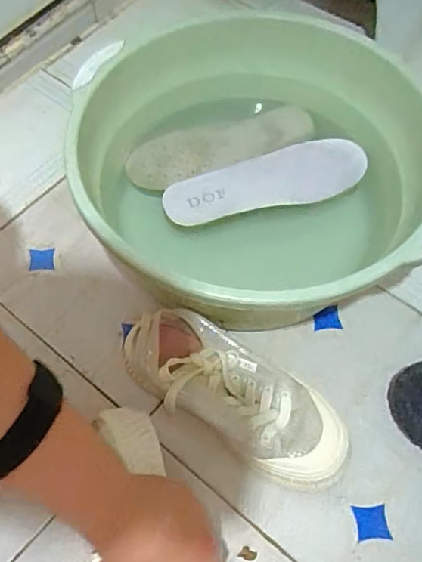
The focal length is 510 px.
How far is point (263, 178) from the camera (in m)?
0.567
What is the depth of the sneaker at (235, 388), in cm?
50.2
